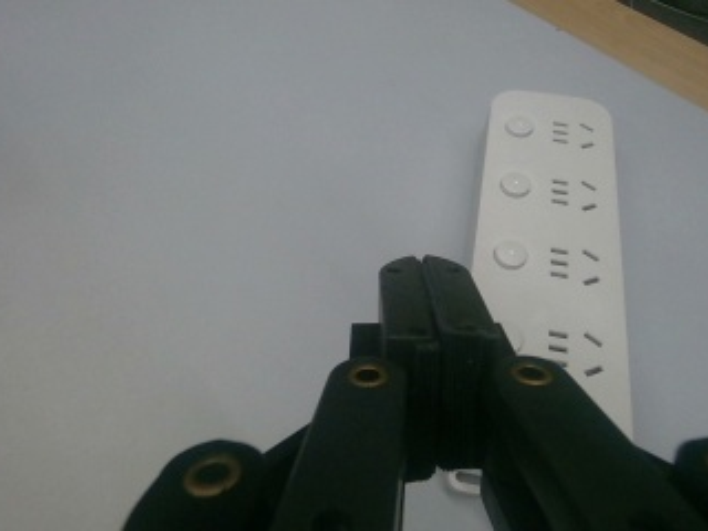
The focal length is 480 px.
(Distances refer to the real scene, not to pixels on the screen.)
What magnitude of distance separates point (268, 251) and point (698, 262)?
0.224m

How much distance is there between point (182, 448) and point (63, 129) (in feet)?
0.740

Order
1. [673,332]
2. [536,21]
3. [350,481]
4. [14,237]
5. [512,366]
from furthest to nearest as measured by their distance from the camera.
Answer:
[536,21] → [14,237] → [673,332] → [512,366] → [350,481]

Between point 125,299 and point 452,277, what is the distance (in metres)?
0.198

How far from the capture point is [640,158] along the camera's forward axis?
10.97 inches

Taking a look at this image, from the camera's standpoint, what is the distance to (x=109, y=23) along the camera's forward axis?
1.209 feet

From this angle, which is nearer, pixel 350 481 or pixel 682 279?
pixel 350 481

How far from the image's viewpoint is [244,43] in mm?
352

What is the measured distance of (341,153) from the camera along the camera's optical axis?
29.1cm

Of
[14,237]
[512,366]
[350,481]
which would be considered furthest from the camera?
[14,237]

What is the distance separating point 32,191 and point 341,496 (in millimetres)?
307

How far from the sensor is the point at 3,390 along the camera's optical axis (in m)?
0.223

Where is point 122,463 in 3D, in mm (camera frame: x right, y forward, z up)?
(-98, 204, -84)

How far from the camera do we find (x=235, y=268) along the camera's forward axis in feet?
0.827

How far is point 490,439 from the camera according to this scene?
73 mm

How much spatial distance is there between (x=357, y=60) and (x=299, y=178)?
113 millimetres

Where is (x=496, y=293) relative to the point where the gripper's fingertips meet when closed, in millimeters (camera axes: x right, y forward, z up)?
(49, 91, -3)

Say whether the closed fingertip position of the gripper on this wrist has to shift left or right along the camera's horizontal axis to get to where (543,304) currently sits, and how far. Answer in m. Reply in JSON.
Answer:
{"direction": "right", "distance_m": 0.067}

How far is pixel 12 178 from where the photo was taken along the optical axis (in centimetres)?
29.0

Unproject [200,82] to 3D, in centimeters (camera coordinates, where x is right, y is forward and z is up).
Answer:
(-10.5, 33.0, 12.5)

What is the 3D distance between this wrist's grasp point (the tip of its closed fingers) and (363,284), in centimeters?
13.3

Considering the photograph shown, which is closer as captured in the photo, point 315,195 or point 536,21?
point 315,195

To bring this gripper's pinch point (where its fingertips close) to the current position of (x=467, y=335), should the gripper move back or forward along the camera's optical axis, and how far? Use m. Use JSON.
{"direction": "back", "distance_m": 0.035}

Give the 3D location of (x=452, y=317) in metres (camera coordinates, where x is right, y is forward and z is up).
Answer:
(0.017, 0.083, -0.009)

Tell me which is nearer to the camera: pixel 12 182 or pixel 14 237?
pixel 14 237

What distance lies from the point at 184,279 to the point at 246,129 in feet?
0.361

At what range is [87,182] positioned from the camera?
28.7 centimetres
